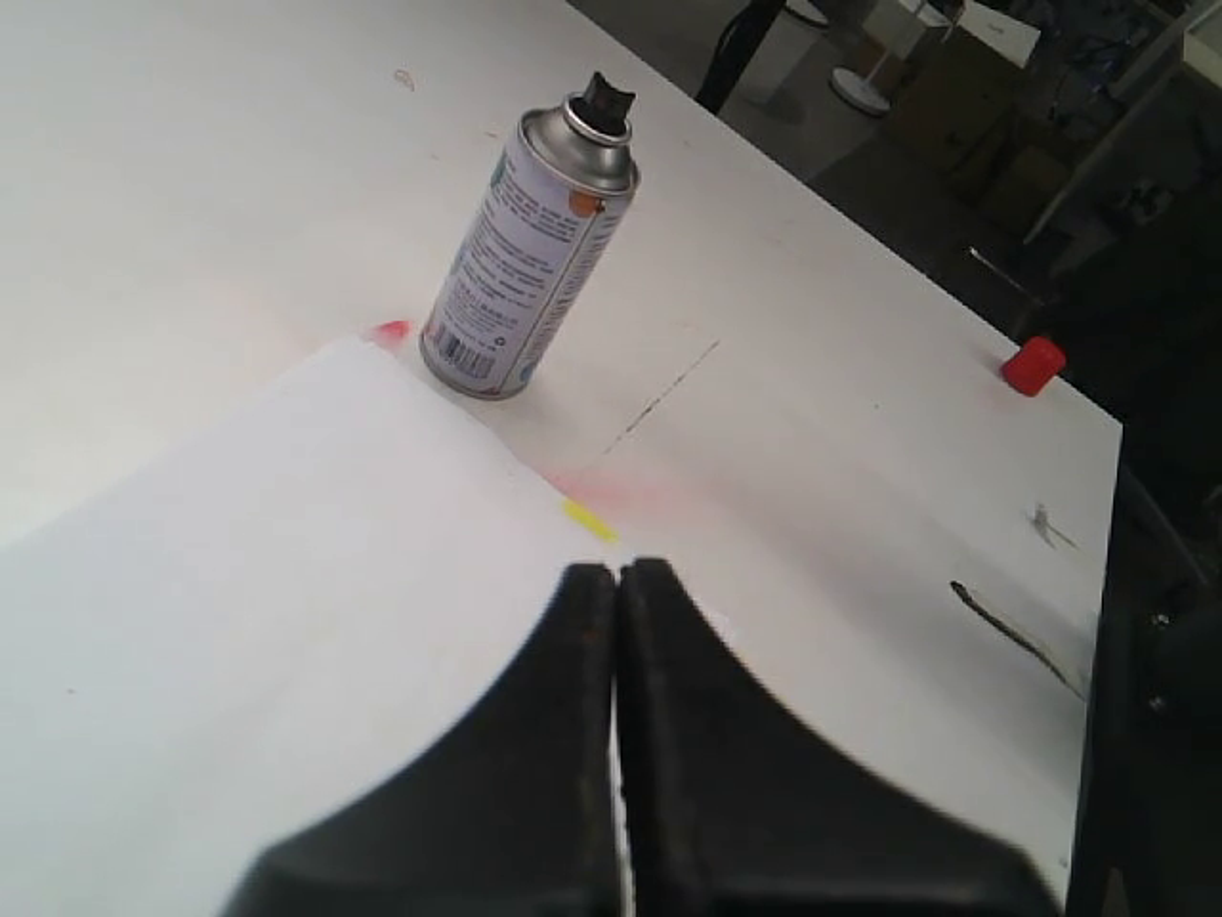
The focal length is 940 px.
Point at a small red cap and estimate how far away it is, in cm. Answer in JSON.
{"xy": [1032, 365], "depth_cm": 74.1}
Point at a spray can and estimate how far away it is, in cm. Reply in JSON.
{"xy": [527, 253], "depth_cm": 40.3}
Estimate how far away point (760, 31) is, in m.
1.073
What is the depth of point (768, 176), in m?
0.812
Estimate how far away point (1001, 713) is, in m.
0.484
